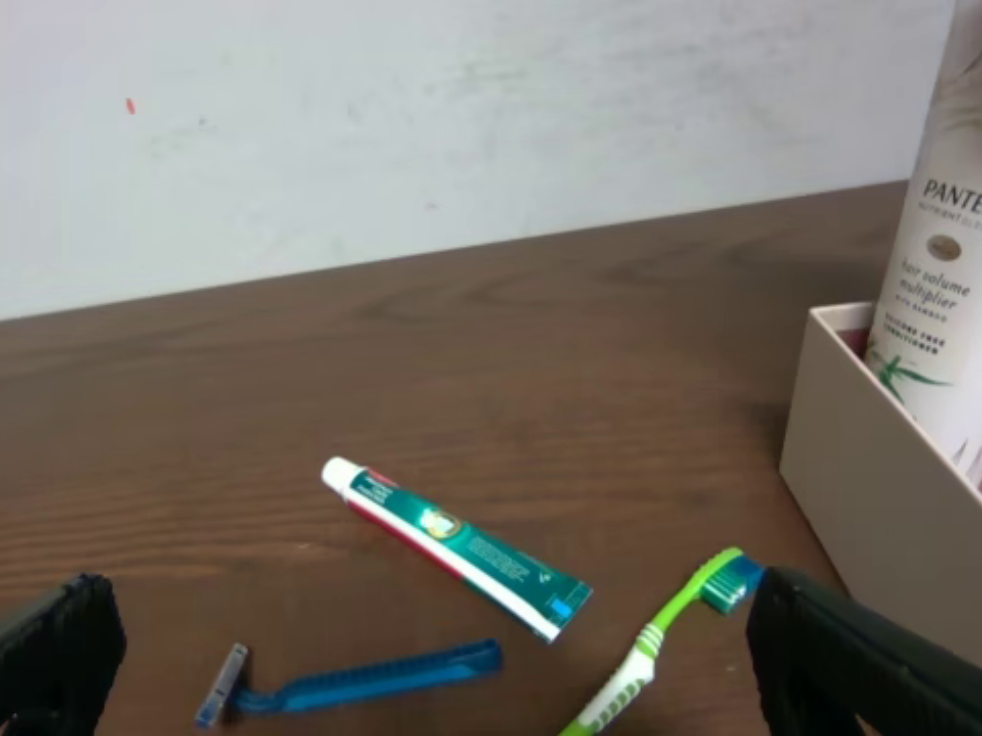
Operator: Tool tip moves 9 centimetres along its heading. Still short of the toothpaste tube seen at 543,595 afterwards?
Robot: Yep
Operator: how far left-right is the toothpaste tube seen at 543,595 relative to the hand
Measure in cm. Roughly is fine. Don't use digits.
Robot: Right five centimetres
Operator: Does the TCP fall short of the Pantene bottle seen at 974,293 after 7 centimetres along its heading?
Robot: Yep
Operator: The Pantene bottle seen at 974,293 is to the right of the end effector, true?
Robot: Yep
